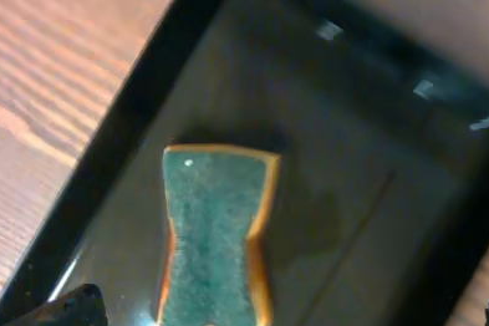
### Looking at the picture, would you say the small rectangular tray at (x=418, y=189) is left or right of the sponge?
right

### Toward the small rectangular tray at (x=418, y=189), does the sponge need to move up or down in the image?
up

